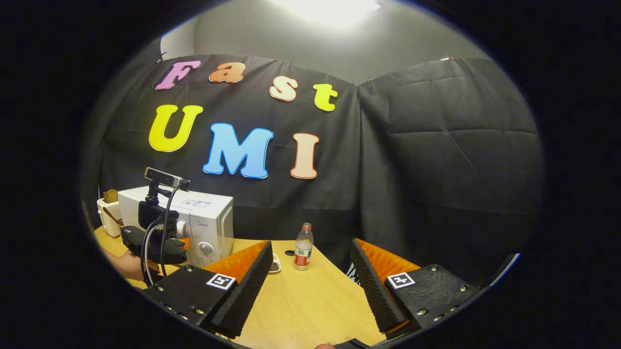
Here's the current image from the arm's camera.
As seen in the photo, which lies farther from the camera: the point at (328,140) or the point at (416,220)? Answer: The point at (328,140).
Find the depth of the microwave seen at (203,215). (Unit: centimeters) Answer: Approx. 31 centimetres.
Is the bottle seen at (304,246) in excess of 70 centimetres from the lens? Answer: No.
Compute the depth of the point at (349,101) in camera coordinates. (Unit: centimeters) Answer: Approx. 98 centimetres.
I need the actual distance from the point at (416,220) to the microwave seen at (203,215), not the on-screen one. (Unit: centimeters) Answer: Approx. 85 centimetres.
What distance separates the point at (376,201) from the camera? (Unit: centimeters) Answer: Approx. 79 centimetres.
More than 220 centimetres between the camera and the point at (346,201)? Answer: No.
